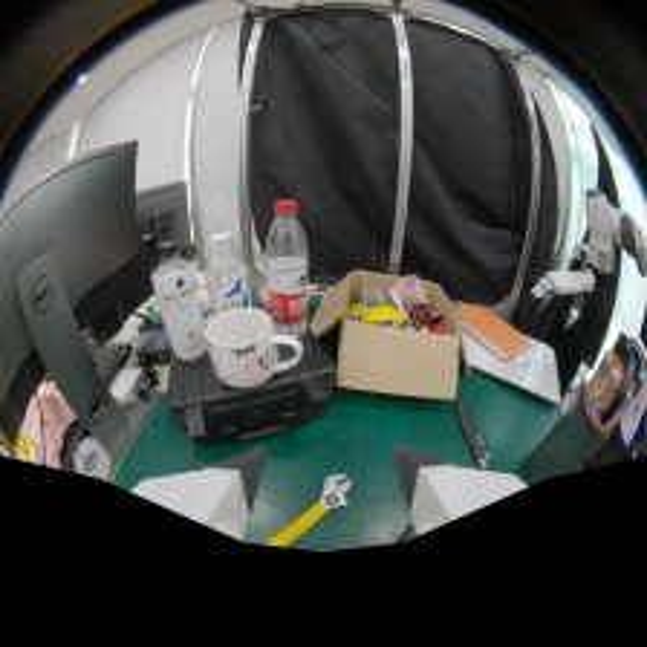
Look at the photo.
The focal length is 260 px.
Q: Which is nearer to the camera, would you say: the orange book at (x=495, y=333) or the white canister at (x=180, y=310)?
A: The white canister, it seems.
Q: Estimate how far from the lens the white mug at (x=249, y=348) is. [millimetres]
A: Its depth is about 283 mm.
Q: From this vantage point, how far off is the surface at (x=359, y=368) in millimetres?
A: Roughly 455 mm.
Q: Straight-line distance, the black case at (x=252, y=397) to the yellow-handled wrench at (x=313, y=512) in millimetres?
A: I'd say 191 mm.
